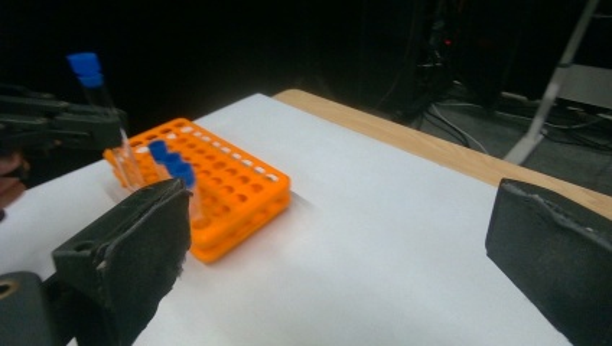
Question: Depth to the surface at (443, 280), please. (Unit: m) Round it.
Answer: That's 0.29 metres.

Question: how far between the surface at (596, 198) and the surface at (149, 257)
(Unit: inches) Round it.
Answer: Roughly 20 inches in a straight line.

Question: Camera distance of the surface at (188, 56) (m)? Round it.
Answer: It's about 1.17 metres away.

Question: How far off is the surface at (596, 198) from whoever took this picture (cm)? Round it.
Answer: Around 39 centimetres.

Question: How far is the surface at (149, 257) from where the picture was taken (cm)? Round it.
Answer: Roughly 7 centimetres.

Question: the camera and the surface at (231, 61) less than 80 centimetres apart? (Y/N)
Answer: N

